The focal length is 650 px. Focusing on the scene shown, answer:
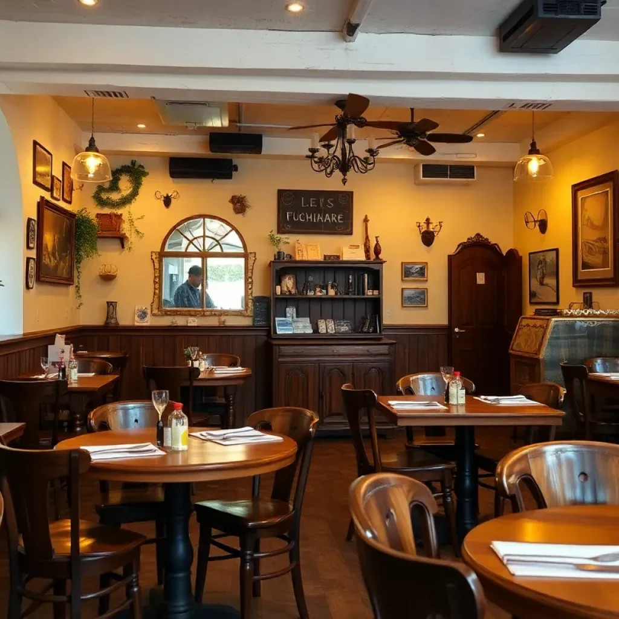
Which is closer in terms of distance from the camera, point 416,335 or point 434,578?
point 434,578

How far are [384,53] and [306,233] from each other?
356cm

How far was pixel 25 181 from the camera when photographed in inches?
234

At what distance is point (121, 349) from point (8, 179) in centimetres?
294

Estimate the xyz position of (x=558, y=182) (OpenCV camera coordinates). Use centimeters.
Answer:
(303, -154, 793)

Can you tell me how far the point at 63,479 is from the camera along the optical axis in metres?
5.10

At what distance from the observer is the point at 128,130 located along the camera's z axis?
798 centimetres

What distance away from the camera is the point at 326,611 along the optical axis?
10.8ft

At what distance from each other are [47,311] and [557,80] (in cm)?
535

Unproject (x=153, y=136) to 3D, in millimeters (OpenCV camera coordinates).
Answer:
(-1930, -2132, 8055)

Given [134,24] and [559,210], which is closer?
[134,24]

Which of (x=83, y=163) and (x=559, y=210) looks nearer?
(x=83, y=163)

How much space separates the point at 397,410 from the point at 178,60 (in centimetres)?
315

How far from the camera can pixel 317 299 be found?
8.42 m

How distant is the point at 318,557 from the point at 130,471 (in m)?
1.91

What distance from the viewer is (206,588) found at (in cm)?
355

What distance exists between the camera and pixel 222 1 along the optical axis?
15.1 feet

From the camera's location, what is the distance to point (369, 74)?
5203mm

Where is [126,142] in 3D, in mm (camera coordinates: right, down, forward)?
(-2254, -2061, 8039)

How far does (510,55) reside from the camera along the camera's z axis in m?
5.18

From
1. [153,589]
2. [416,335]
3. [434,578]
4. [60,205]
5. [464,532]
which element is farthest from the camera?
[416,335]

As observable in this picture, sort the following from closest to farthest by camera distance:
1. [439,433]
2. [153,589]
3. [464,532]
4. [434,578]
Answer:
[434,578] < [153,589] < [464,532] < [439,433]

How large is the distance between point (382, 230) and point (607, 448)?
6.46m
